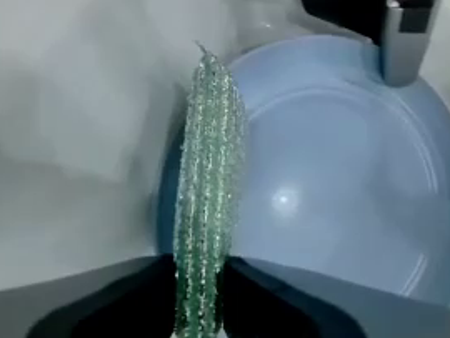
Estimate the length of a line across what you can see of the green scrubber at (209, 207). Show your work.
Physical size ≈ 2.6 cm
Edges: (175, 204), (236, 211)
Size in the image = √((236 − 175)² + (211 − 204)²) = 61 px
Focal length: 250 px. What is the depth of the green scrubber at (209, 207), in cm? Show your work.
Depth = focal length × physical size / size in the image = 250 × 2.6 / 61 = 10.7 cm
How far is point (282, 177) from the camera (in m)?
0.190
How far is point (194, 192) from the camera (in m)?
0.101
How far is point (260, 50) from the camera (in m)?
0.174
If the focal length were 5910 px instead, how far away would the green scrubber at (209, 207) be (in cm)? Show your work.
Depth = focal length × physical size / size in the image = 5910 × 2.6 / 61 = 251.9 cm
